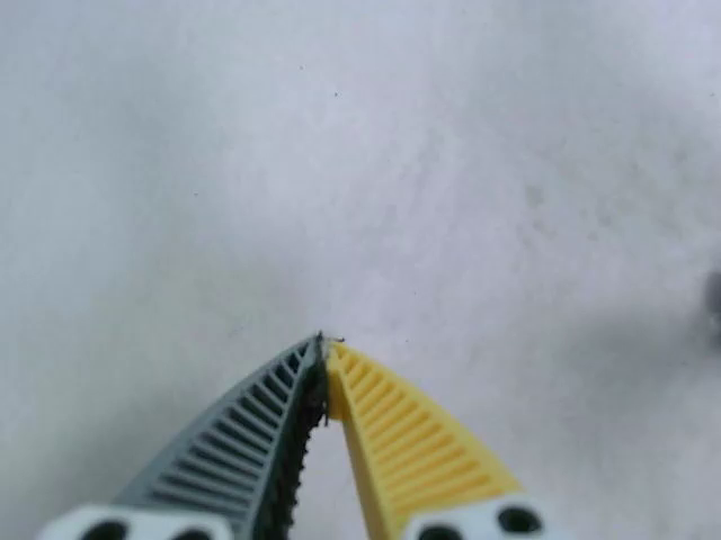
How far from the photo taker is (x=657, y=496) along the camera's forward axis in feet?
0.523

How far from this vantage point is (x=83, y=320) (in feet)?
0.605

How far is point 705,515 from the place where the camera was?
0.516ft

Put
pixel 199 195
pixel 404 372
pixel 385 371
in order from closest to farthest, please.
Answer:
pixel 385 371
pixel 404 372
pixel 199 195

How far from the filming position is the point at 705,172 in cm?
18.3

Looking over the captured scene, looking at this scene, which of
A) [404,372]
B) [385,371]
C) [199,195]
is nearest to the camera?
[385,371]

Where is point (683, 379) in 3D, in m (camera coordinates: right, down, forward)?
(0.105, 0.036, 0.167)

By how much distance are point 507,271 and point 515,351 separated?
28 millimetres

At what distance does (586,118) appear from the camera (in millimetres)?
191

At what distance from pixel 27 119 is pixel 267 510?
0.200 metres

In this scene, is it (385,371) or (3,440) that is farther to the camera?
(3,440)

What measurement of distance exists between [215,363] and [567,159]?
5.78 inches

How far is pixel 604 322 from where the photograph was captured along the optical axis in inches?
6.83

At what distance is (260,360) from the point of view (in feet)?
0.581

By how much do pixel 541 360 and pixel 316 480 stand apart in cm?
8.5

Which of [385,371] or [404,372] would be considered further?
[404,372]

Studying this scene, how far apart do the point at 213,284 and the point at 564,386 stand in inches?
4.99

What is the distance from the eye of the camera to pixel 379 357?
17.5 centimetres

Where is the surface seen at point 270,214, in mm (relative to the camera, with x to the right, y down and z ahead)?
(-34, -21, 190)

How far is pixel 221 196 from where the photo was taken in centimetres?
19.3

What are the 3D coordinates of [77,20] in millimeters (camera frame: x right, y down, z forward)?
(-122, -106, 217)

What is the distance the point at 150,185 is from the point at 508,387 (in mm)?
151

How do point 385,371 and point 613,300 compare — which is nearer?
point 385,371
